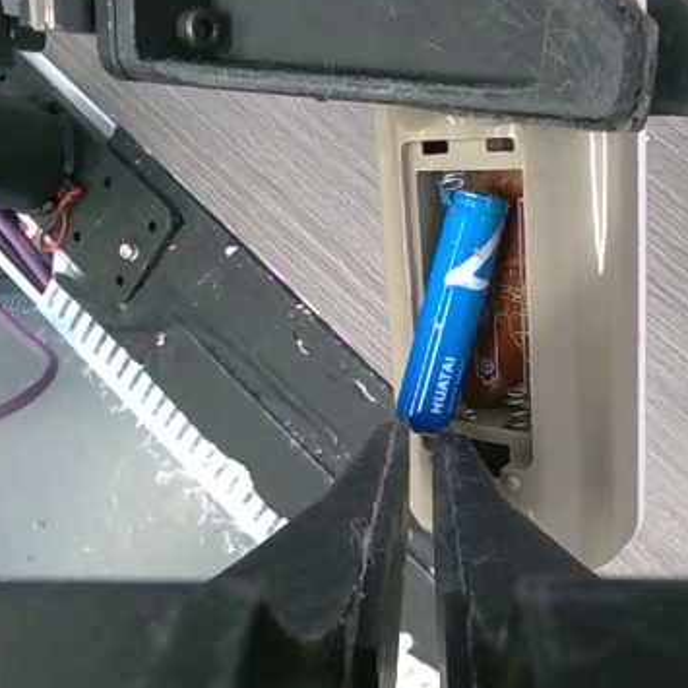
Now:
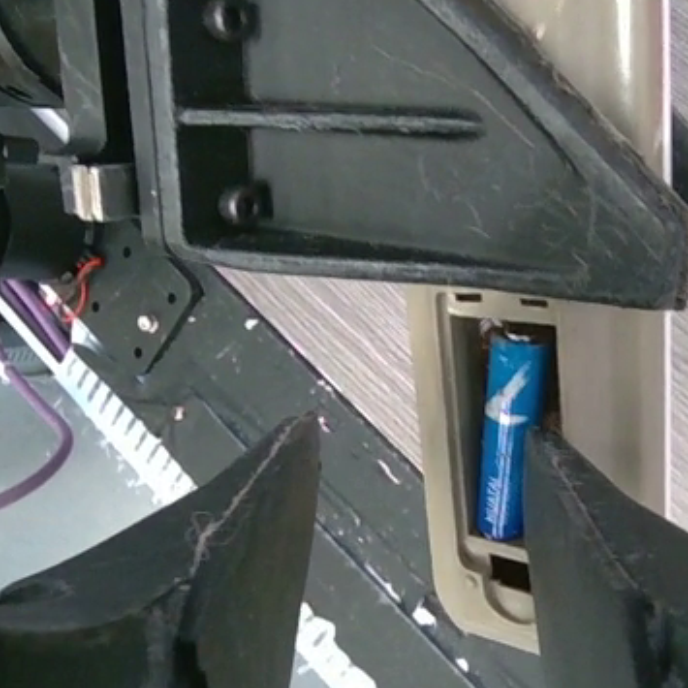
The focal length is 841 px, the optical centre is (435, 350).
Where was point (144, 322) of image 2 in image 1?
[125, 250]
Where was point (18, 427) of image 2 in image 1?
[1, 355]
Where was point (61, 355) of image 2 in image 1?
[42, 286]
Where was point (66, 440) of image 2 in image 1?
[51, 365]
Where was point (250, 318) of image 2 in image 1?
[230, 245]
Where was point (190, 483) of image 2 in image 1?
[173, 407]
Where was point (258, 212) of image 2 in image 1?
moved
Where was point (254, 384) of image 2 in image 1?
[234, 309]
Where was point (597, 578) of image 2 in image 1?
on the gripper
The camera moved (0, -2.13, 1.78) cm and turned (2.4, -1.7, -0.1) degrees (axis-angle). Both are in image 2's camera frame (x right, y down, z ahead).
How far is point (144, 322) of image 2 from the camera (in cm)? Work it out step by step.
Match in image 1: (125, 250)
Lens distortion: small
With the camera's turn undone = (125, 250) rotated by (-2.4, 1.7, 0.1) degrees = (154, 286)
Shift in y = 286 − 322 = -36 px
Pixels from centre = 286 − 350 = -64 px
Depth = (focal length × move down − pixels from centre × move ahead) / shift = (841 × (-2.13) − (-64) × 1.78) / (-36) = (-1791.33 − (-113.92)) / (-36) = -1677.41 / (-36) = 46.6 cm
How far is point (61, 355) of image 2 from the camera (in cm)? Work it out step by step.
Match in image 1: (42, 286)
Lens distortion: small
With the camera's turn undone = (42, 286) rotated by (-2.4, 1.7, 0.1) degrees = (73, 321)
Shift in y = 321 − 355 = -34 px
Pixels from centre = 321 − 350 = -29 px
Depth = (focal length × move down − pixels from centre × move ahead) / shift = (841 × (-2.13) − (-29) × 1.78) / (-34) = (-1791.33 − (-51.62)) / (-34) = -1739.71 / (-34) = 51.2 cm
